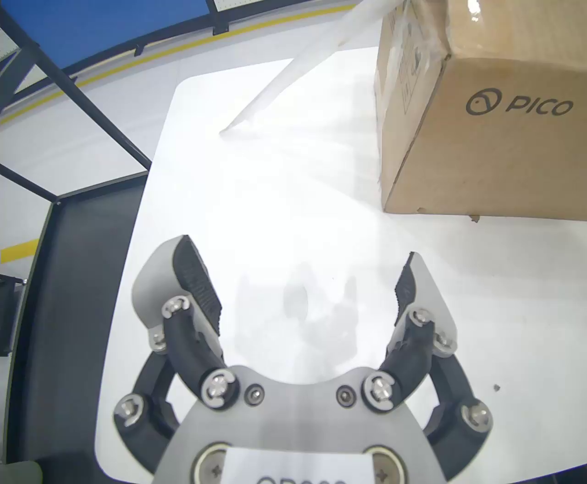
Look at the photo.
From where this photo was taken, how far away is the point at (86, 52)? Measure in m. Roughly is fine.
1.66
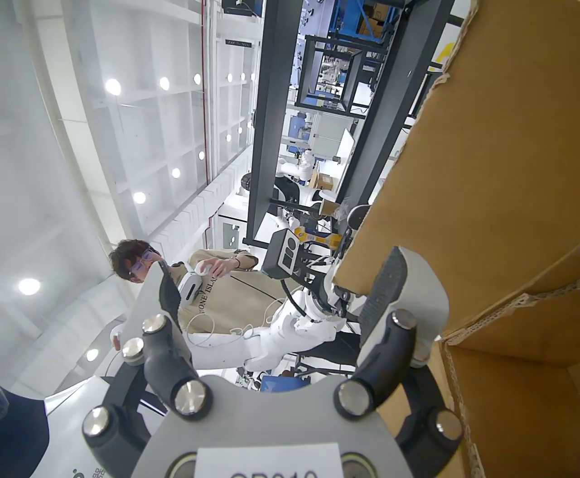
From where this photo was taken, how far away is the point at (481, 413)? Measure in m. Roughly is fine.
0.16
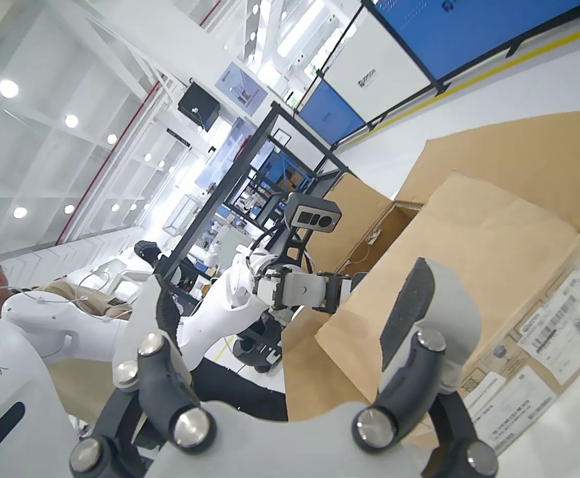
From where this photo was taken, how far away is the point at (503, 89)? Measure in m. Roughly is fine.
1.61
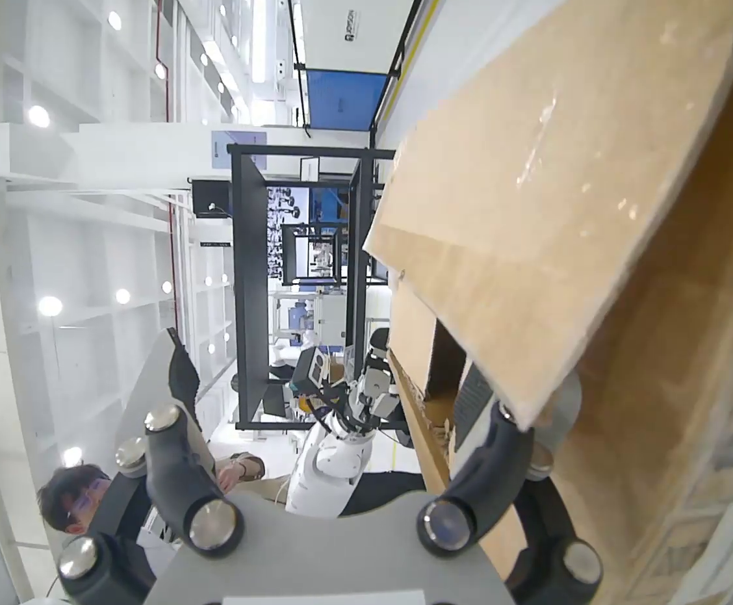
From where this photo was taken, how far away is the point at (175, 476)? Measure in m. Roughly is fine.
0.06
